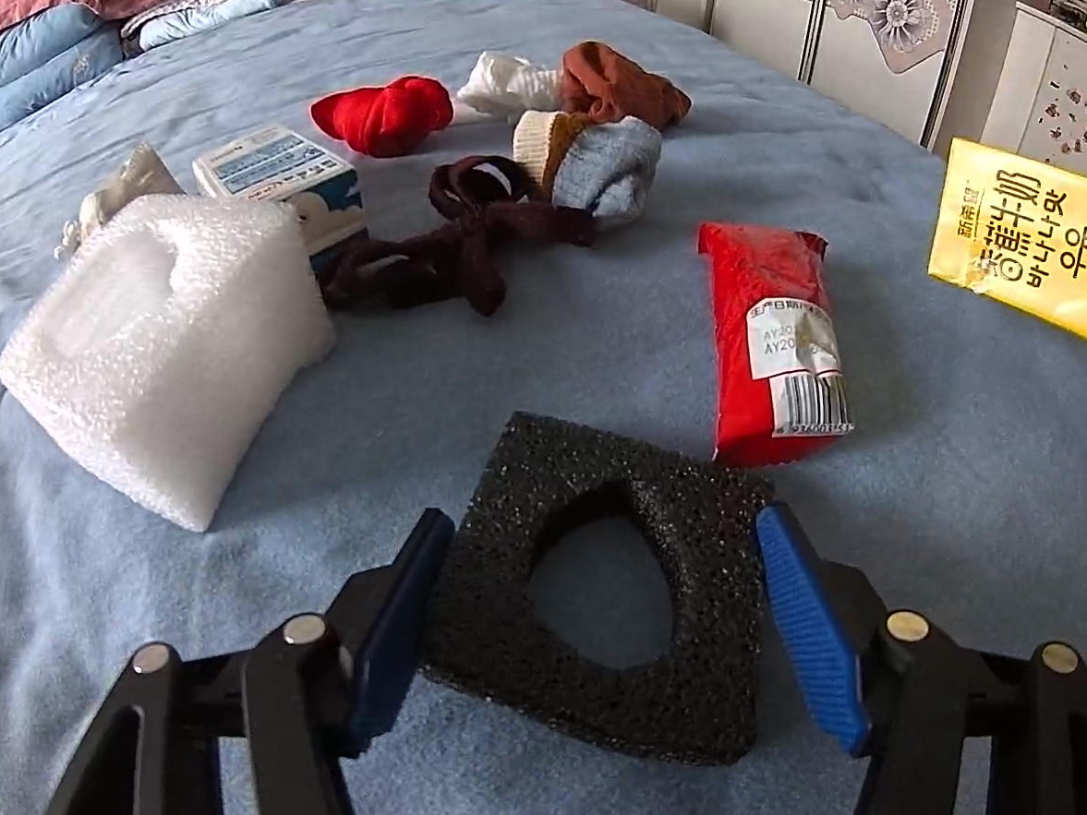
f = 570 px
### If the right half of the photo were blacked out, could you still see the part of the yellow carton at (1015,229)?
no

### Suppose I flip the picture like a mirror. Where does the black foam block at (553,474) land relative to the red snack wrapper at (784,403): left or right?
right

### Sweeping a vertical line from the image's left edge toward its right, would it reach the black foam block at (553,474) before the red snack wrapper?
yes

